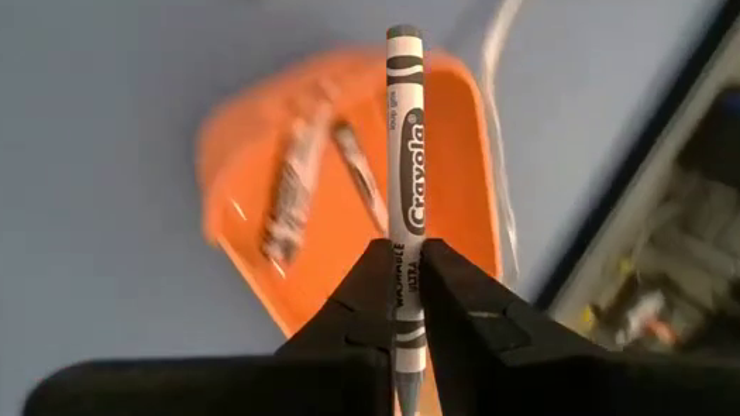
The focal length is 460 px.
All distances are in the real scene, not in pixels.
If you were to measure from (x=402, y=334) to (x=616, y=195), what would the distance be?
329 mm

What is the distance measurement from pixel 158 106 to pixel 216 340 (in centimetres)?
12.4

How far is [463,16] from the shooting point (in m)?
0.216

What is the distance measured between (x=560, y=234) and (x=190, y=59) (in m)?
0.308

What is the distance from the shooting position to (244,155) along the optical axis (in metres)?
0.129

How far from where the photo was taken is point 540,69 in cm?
26.2

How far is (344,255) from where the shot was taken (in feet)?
0.815

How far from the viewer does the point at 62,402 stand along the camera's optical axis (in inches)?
1.42

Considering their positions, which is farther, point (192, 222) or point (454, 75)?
point (192, 222)

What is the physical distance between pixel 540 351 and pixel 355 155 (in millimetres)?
165

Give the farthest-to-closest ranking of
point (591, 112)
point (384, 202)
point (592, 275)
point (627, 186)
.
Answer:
point (592, 275), point (627, 186), point (591, 112), point (384, 202)

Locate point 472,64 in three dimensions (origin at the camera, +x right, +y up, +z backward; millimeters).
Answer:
(53, 73, -233)

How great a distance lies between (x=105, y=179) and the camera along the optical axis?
6.56 inches

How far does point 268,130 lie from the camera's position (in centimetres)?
13.1

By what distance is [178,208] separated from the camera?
187mm

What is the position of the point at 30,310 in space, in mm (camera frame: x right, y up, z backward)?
(-131, -40, -176)

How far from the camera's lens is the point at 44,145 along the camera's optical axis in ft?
0.496

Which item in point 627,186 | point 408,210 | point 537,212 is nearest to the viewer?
point 408,210

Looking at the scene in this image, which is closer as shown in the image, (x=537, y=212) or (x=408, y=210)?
(x=408, y=210)

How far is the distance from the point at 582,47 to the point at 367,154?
15.6cm

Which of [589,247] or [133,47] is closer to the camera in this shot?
[133,47]

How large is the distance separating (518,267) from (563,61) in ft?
0.521

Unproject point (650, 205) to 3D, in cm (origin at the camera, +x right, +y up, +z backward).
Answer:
(24.4, 0.3, -40.0)
